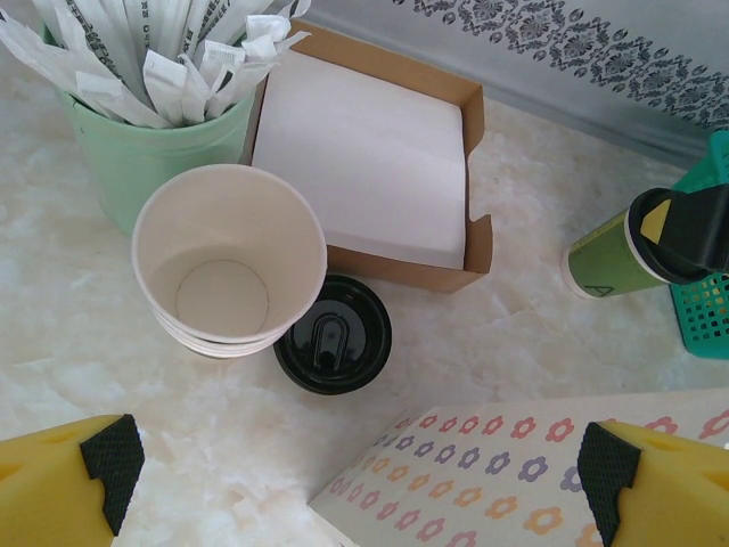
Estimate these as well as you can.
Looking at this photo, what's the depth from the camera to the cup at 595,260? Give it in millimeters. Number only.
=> 434
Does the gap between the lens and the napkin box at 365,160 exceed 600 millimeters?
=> No
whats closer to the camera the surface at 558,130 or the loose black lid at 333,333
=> loose black lid at 333,333
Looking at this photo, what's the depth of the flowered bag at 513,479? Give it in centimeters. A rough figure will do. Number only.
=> 19
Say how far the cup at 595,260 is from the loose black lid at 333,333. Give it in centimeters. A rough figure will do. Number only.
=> 27
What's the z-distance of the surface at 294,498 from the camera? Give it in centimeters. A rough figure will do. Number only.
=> 33
